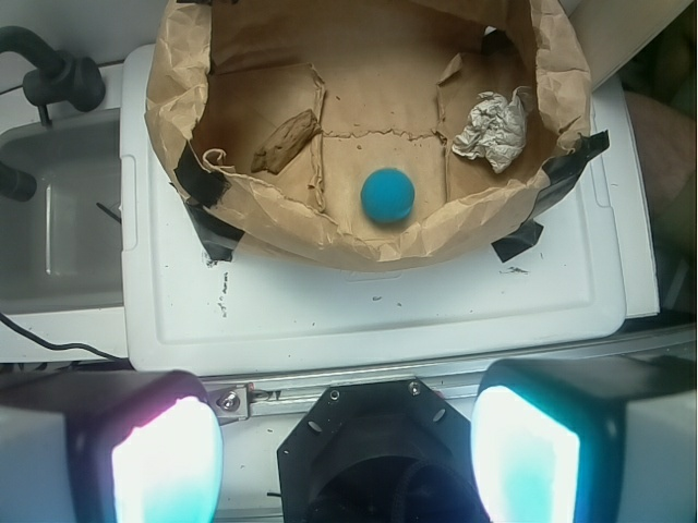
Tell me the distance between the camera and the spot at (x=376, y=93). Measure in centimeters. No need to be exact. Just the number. 30
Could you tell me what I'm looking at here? It's a view from above of an open brown paper container taped onto a white surface, with a blue ball, a crumpled pale wad and a brown twisted piece inside, a grey sink to the left, and two glowing gripper fingers at the bottom.
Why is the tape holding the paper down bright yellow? The tape isn't yellow; it's black.
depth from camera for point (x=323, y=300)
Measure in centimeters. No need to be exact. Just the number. 29
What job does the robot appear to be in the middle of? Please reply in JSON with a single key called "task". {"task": "possibly picking up or sorting items in an open paper bag"}
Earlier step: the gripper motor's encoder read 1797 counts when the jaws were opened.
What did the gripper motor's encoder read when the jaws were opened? It read 1797 counts.
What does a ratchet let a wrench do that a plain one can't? It lets you keep turning a bolt in one direction by swinging the handle back and forth without lifting the wrench off.
